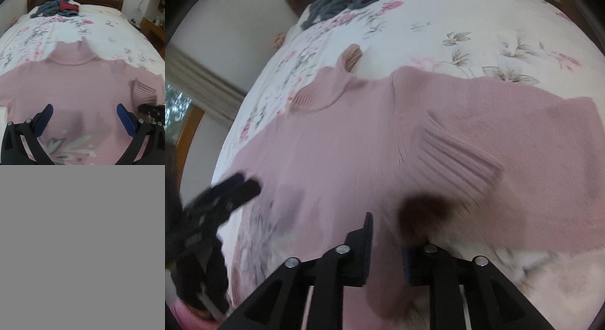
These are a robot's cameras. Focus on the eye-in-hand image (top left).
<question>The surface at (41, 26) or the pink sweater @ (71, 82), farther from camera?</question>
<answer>surface at (41, 26)</answer>
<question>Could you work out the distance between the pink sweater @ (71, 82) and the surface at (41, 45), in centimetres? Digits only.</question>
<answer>25.8</answer>
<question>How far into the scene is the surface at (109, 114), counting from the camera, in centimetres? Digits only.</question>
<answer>18.0</answer>
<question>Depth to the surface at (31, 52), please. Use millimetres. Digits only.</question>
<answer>284</answer>
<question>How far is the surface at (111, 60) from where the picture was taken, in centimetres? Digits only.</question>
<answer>26.6</answer>
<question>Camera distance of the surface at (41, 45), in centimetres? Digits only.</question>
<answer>30.7</answer>
